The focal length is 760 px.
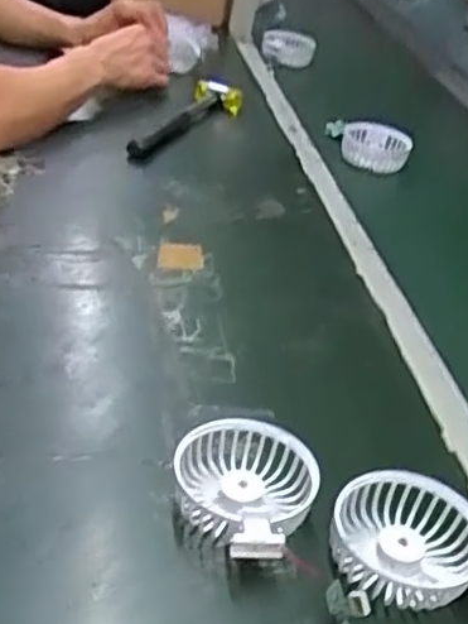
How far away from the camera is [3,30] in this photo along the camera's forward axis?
1.188 metres

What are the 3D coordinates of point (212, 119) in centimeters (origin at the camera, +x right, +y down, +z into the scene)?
(-3.3, -24.5, 108.8)

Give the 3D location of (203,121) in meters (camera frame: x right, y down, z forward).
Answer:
(-0.044, -0.239, 1.076)

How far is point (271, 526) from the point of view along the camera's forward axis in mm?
422

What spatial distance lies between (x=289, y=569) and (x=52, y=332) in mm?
275

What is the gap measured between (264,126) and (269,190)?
187 mm

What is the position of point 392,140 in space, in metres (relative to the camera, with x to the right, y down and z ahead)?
(0.210, -0.217, 1.116)

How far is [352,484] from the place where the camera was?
465 mm

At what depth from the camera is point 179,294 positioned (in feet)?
2.245

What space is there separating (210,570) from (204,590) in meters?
0.016

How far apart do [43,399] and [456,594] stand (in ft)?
0.983

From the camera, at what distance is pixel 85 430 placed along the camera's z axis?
51.8 centimetres

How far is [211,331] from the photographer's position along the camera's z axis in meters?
0.645

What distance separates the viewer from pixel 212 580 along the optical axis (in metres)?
0.424

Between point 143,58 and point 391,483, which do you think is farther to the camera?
point 143,58

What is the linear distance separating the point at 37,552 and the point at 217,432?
150mm

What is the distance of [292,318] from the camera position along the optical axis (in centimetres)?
67.5

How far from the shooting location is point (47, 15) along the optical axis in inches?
47.39

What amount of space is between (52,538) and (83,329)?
226 millimetres
